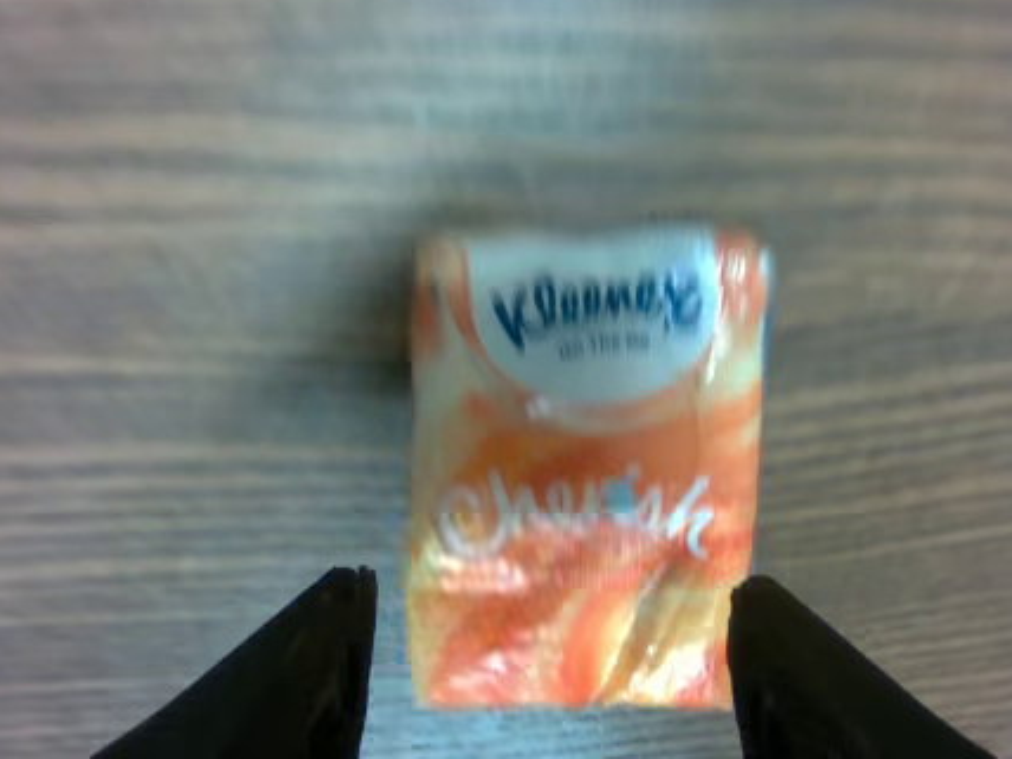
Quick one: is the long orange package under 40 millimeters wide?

No

